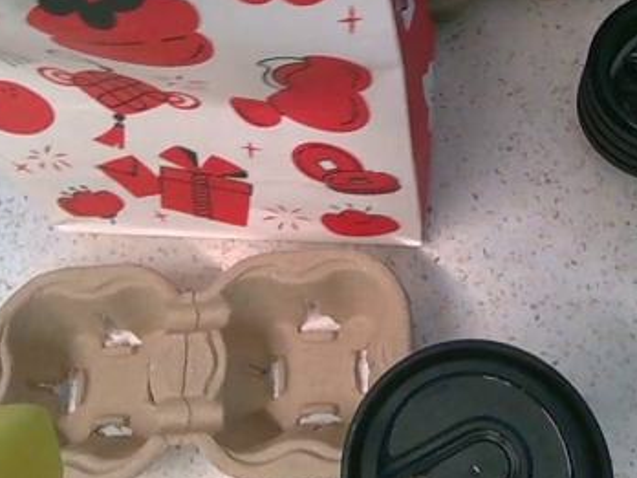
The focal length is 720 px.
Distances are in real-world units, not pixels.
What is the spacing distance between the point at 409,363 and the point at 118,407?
0.642 feet

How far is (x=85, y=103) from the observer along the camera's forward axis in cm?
28.9

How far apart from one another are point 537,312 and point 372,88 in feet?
0.541

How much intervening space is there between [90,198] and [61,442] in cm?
12.6

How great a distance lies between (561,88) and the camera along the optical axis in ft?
1.324

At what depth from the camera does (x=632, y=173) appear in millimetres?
358

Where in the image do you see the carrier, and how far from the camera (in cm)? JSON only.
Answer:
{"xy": [189, 369], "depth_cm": 34.5}

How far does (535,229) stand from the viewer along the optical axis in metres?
0.376

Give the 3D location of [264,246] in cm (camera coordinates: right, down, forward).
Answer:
(-2.9, 0.3, 40.8)

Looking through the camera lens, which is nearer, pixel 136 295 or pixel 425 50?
pixel 425 50

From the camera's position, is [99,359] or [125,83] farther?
[99,359]

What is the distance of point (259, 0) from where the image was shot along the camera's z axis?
0.728ft

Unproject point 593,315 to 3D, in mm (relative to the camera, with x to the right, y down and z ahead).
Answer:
(139, 39, 354)

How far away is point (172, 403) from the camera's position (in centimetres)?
34.4

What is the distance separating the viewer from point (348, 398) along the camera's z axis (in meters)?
0.365

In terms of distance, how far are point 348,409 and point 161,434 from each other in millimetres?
89

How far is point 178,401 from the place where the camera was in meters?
0.343

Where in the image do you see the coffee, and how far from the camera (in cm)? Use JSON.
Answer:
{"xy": [476, 475], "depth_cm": 23.0}

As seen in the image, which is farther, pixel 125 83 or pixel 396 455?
pixel 125 83
